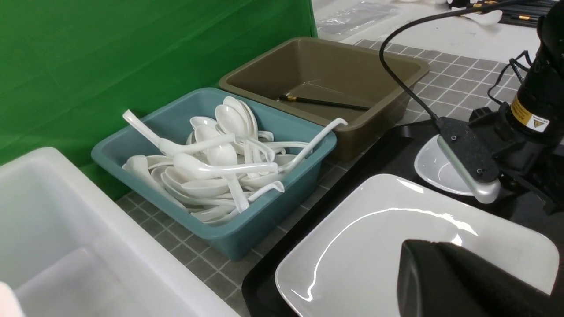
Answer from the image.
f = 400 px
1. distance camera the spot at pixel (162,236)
562 mm.
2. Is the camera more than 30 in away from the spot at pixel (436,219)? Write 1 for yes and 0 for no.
0
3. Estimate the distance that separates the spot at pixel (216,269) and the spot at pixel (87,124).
298 mm.
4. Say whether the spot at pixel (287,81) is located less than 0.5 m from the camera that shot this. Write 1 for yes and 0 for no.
0
